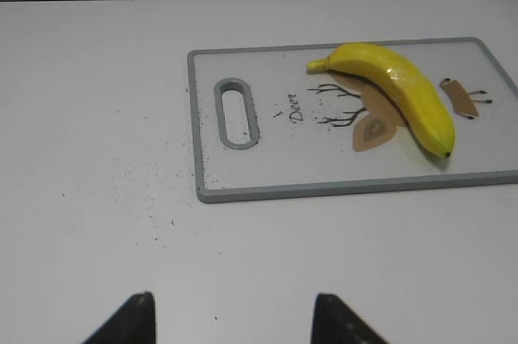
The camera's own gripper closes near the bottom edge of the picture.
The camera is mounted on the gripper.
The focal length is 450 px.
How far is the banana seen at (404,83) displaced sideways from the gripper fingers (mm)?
174 millimeters to the right.
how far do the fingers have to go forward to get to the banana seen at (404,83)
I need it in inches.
14.6 inches.
